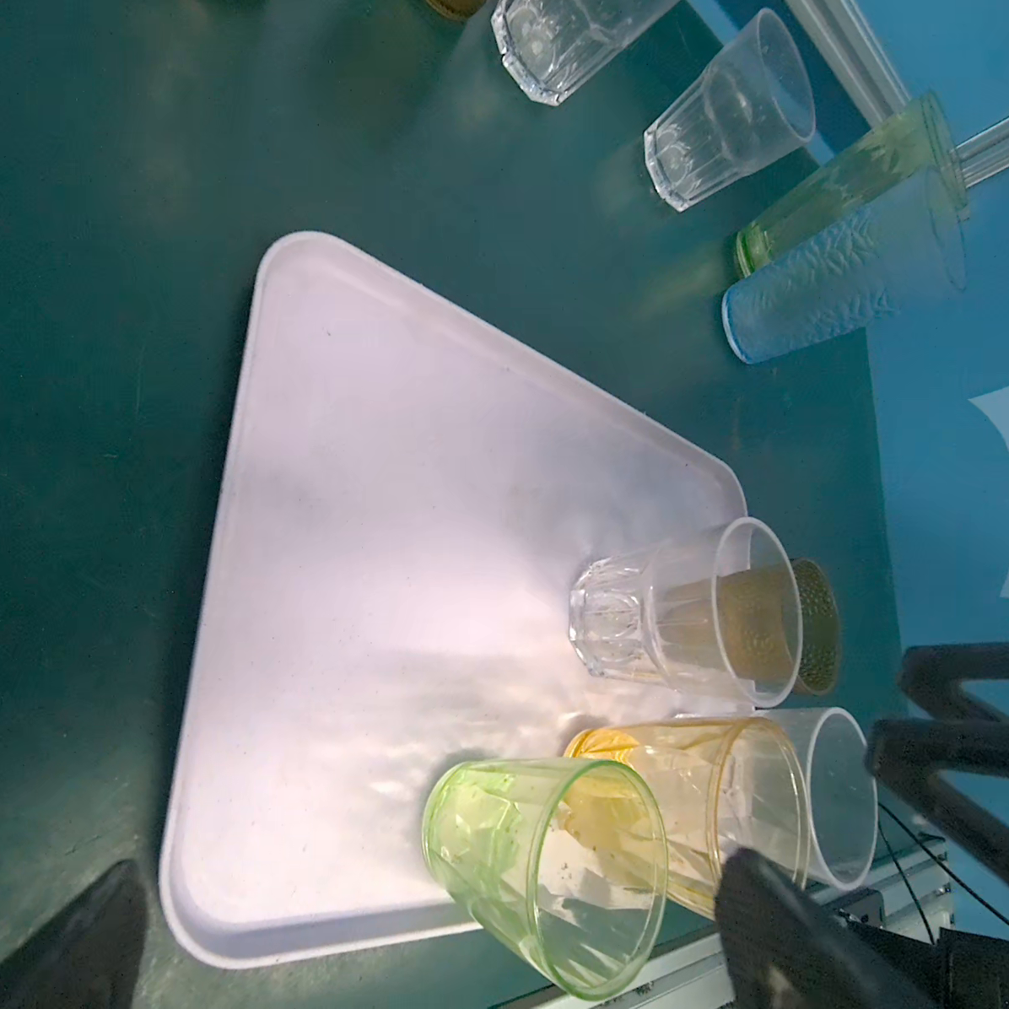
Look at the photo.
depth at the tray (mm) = 271
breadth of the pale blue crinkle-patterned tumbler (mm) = 70
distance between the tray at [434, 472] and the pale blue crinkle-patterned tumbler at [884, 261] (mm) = 356
